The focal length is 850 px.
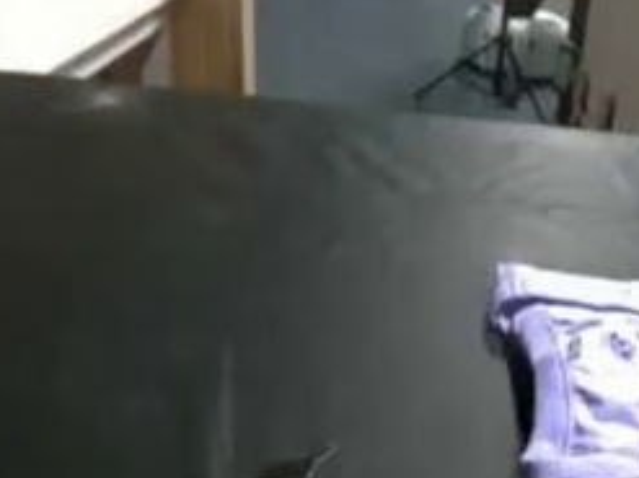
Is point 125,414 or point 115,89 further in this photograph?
point 115,89

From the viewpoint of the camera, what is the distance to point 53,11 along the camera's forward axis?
104.2 centimetres

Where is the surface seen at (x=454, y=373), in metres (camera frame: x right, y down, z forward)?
(0.061, 0.061, 0.380)

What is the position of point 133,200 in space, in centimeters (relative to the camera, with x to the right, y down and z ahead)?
(-11.0, -2.3, 54.2)

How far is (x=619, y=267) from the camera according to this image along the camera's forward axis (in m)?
0.478

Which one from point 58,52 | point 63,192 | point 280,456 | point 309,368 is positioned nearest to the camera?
point 280,456

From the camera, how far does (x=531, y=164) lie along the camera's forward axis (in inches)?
24.64

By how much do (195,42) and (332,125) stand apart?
67.0 centimetres

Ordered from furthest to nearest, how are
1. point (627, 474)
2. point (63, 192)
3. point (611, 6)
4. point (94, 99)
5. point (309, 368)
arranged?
point (611, 6), point (94, 99), point (63, 192), point (309, 368), point (627, 474)

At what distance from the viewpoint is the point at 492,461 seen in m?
0.325

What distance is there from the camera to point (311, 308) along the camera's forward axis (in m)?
0.429

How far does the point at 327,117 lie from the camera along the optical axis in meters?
0.695

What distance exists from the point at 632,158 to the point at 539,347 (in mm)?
342

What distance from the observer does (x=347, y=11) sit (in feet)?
16.344

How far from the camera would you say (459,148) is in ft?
2.125

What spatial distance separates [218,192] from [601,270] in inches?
9.58

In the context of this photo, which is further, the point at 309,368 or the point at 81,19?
the point at 81,19

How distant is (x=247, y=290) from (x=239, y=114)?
0.278 meters

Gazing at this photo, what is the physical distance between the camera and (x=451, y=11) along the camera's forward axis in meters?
5.186

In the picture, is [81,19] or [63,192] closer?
[63,192]

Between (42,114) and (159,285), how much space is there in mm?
278

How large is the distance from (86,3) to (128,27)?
61mm

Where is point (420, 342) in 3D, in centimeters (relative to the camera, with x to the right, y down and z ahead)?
(4.9, 4.9, 40.3)
